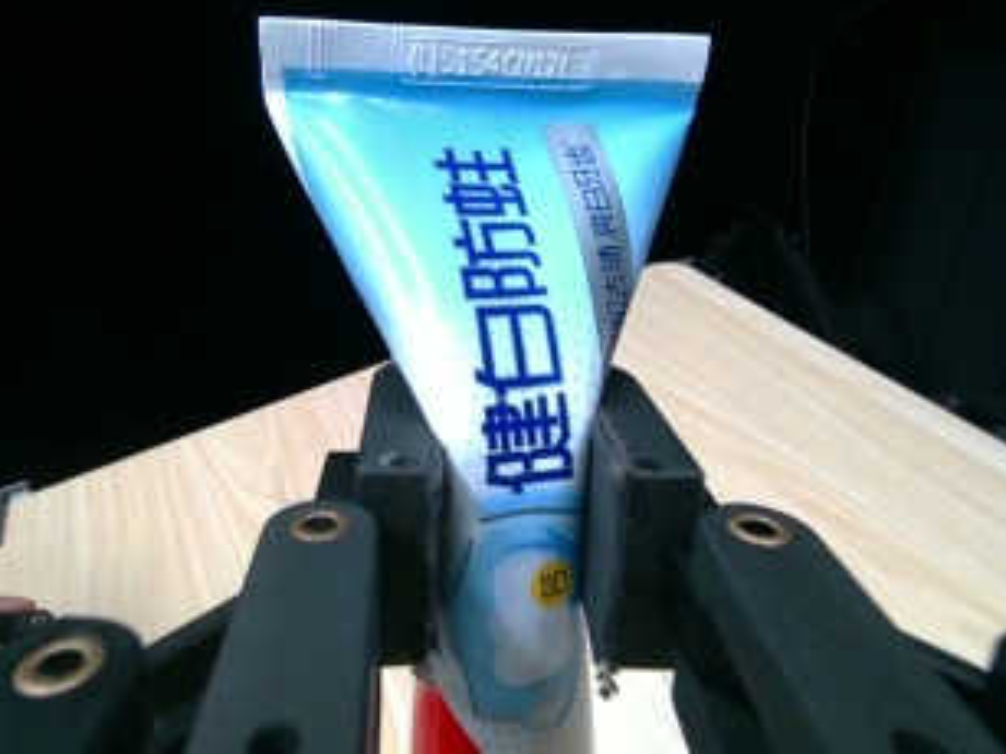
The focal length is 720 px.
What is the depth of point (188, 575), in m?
0.369
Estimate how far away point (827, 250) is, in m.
1.255
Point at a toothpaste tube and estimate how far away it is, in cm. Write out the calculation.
Position in the image: (483, 142)
Edge pixels: (454, 711), (483, 30)
Size in pixels = sqrt((483 - 454)^2 + (711 - 30)^2) = 682 px
Physical size ≈ 8.7 cm
Distance = focal length * physical size / size in pixels = 720 * 8.7 / 682 = 9.2 cm
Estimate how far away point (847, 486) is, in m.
0.356
